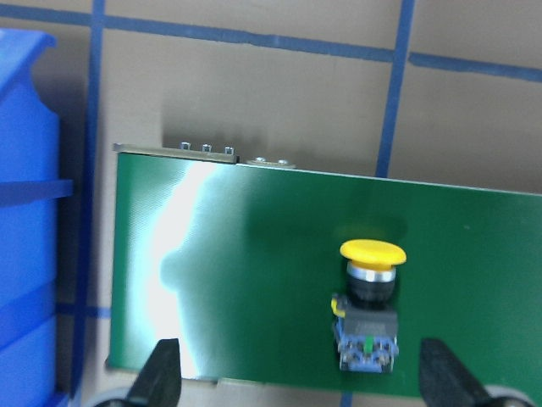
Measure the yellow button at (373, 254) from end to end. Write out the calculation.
Real size ~ 4.2 cm
Opposite edges: (340, 247), (405, 261)
Size in the image = sqrt((405 - 340)**2 + (261 - 247)**2) = 66 px
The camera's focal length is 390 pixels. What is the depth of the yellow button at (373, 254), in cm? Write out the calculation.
Depth = focal length * real size / size in the image = 390 * 4.2 / 66 = 24.8 cm
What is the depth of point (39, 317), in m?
0.311
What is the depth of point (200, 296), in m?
0.265
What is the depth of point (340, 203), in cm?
25.7
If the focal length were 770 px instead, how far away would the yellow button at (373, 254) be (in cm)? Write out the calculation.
Depth = focal length * real size / size in the image = 770 * 4.2 / 66 = 49.0 cm
